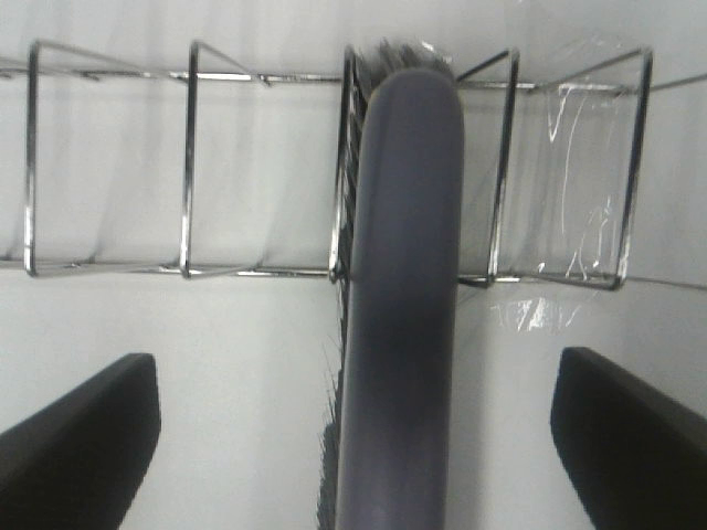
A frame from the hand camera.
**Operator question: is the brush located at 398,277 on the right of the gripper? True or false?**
True.

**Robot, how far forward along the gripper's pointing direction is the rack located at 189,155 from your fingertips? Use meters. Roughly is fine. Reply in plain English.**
In the pointing direction, the distance still to close between the jaws and the rack located at 189,155 is 0.14 m.

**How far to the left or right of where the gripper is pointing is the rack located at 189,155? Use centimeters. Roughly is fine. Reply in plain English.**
The left/right displacement of the rack located at 189,155 relative to the tool tip is 7 cm to the left.

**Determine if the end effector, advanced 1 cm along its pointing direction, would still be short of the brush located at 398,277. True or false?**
True.

